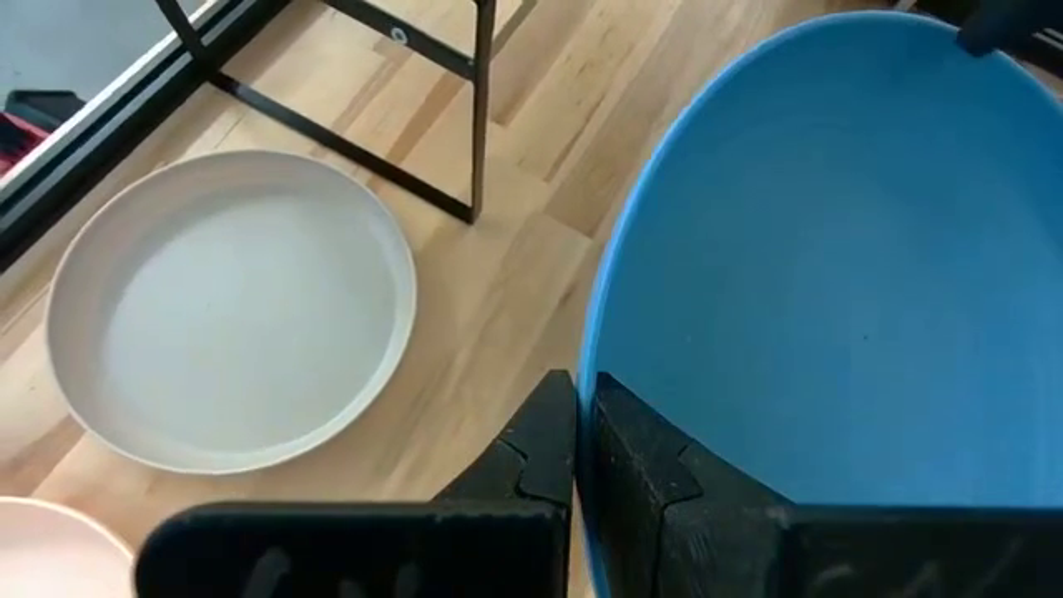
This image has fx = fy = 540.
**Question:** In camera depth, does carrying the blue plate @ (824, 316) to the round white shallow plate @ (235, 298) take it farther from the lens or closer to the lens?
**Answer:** farther

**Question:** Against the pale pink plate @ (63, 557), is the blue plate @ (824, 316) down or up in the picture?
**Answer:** up

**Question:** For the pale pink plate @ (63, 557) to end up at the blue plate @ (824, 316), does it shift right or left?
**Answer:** right

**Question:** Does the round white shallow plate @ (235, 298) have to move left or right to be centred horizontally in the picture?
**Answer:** right

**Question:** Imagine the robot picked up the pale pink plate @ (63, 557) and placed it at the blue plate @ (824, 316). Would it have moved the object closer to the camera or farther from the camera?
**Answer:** closer

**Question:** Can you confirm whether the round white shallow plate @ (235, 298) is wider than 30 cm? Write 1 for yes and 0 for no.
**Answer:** 0

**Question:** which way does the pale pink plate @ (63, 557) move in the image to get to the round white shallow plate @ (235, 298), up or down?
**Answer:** up

